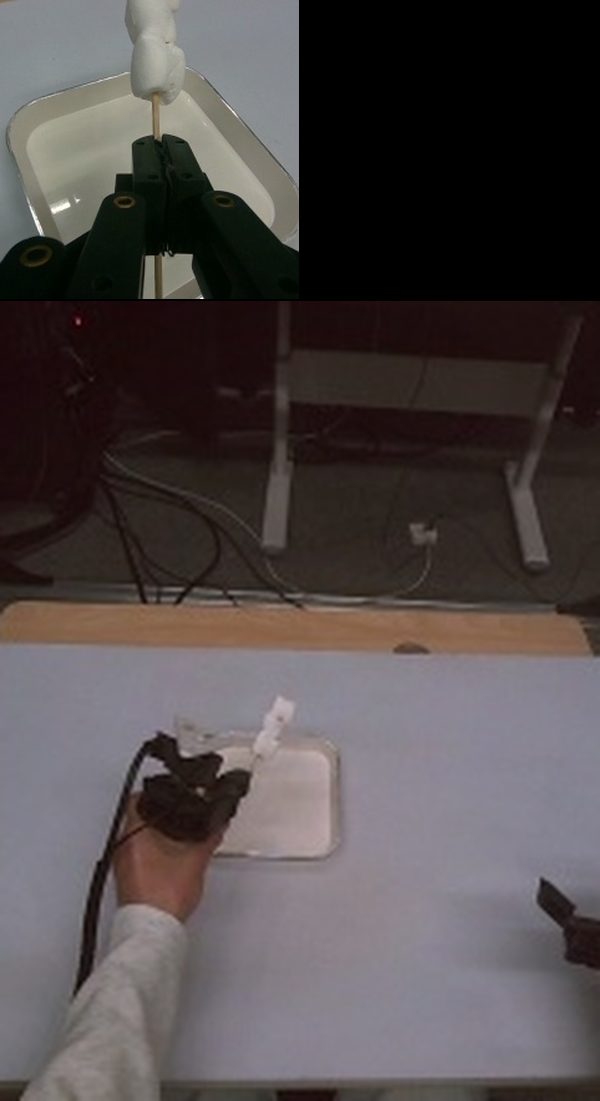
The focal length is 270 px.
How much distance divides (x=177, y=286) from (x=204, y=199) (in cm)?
9.4

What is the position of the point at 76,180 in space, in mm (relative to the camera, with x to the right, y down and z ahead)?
(-46, 19, 168)

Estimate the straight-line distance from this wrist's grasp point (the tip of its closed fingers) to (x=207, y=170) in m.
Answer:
0.086

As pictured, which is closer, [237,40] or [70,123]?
[70,123]

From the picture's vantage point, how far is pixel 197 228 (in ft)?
0.250

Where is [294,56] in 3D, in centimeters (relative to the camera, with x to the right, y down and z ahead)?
(14.6, -9.4, 28.2)

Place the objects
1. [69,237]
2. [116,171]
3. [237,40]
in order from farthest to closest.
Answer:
[237,40] > [116,171] > [69,237]

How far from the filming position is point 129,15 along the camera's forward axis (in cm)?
9.3

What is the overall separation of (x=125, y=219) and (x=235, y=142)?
15.4cm

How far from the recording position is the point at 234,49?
27.2 cm

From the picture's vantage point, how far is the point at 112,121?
197mm

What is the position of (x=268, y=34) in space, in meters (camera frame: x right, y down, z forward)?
(0.127, -0.123, 0.296)

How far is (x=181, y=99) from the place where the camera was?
221 millimetres

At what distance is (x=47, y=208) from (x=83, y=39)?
162mm

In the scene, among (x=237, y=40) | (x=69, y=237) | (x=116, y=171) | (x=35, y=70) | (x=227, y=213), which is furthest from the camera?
(x=237, y=40)

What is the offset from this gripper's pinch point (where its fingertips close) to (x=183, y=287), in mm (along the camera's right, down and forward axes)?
(15, 67, 33)

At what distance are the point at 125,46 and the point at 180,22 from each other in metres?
0.075

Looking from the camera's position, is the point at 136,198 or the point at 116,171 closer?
the point at 136,198

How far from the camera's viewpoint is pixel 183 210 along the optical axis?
0.079 meters

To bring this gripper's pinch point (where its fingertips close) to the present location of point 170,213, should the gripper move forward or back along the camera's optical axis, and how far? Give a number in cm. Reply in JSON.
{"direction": "back", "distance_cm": 3.3}

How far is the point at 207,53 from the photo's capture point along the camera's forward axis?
0.856 feet

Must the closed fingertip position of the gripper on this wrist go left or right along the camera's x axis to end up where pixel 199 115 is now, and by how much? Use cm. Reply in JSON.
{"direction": "right", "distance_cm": 3.7}

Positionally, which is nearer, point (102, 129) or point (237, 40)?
point (102, 129)

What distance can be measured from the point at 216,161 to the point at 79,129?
0.100m

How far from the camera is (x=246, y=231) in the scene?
0.207ft

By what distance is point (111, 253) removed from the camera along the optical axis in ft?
0.180

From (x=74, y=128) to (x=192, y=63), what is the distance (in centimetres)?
12.9
